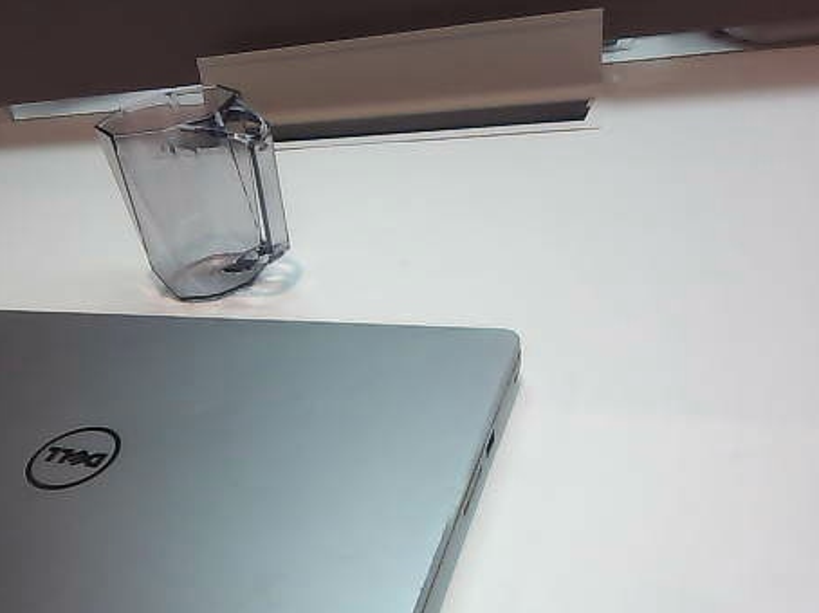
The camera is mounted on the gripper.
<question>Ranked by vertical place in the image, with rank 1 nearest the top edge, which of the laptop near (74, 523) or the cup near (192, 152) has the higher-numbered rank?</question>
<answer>the laptop</answer>
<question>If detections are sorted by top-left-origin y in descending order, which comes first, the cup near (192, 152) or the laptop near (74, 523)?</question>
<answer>the laptop</answer>
